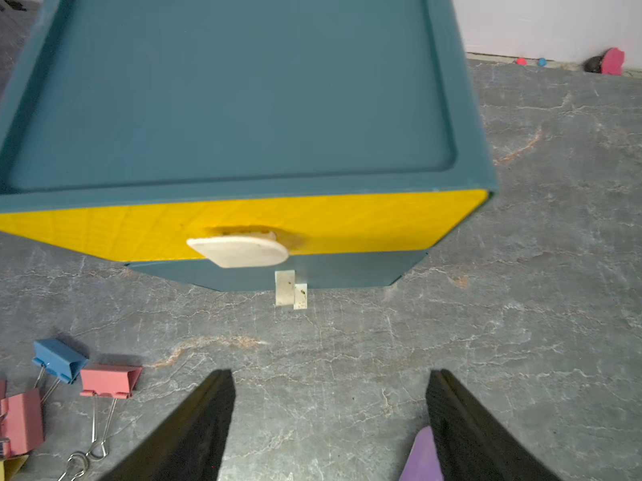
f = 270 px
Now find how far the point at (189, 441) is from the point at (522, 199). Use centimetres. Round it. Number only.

38

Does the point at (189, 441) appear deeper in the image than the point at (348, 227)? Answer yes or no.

no

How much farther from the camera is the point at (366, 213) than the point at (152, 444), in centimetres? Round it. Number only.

3

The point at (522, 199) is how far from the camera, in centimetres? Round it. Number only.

31

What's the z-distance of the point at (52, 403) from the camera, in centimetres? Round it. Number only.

29

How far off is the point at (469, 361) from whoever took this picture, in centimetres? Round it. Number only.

27

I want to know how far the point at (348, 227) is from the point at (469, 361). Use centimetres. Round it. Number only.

24

